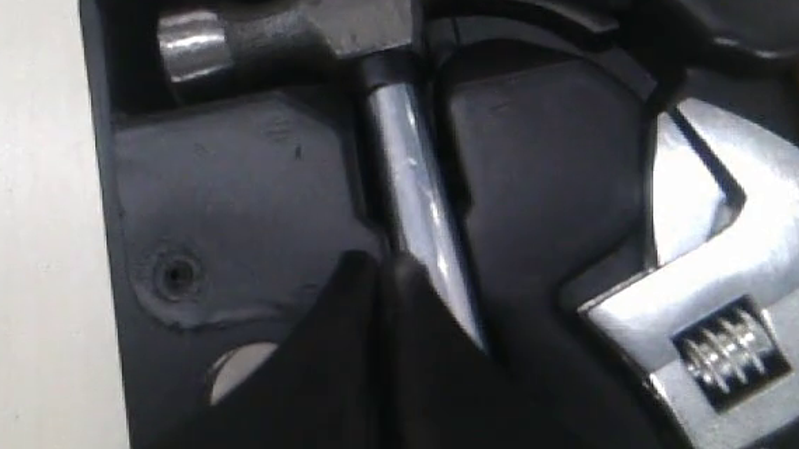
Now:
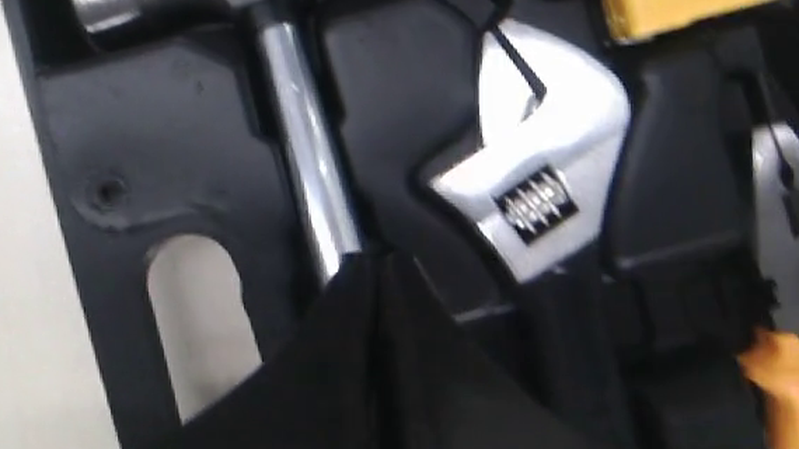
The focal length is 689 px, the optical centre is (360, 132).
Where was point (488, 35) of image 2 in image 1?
[664, 116]
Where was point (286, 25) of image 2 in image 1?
[403, 87]
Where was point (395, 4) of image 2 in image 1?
[543, 70]
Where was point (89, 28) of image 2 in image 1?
[175, 78]
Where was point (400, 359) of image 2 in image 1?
on the gripper
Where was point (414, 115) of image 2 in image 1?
[560, 211]
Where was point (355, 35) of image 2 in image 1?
[488, 104]
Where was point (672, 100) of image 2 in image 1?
out of view
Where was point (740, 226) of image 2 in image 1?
out of view
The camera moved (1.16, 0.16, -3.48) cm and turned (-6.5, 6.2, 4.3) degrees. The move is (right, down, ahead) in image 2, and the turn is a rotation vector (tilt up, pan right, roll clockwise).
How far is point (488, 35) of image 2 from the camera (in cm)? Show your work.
Match in image 1: (664, 116)
Lens distortion: small
With the camera's turn undone = (664, 116) rotated by (6.5, -6.2, -4.3) degrees = (577, 20)
Shift in x = 577 - 488 = 89 px
Pixels from centre = 577 - 360 = 217 px
Depth = (focal length * move right - pixels from centre * move ahead) / shift = (689 * 1.16 - 217 * (-3.48)) / 89 = (799.24 - (-755.16)) / 89 = 1554.4 / 89 = 17.5 cm
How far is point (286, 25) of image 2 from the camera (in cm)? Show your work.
Match in image 1: (403, 87)
Lens distortion: small
With the camera's turn undone = (403, 87) rotated by (6.5, -6.2, -4.3) degrees = (322, 7)
Shift in x = 322 - 286 = 36 px
Pixels from centre = 322 - 360 = -38 px
Depth = (focal length * move right - pixels from centre * move ahead) / shift = (689 * 1.16 - (-38) * (-3.48)) / 36 = (799.24 - 132.24) / 36 = 667 / 36 = 18.5 cm
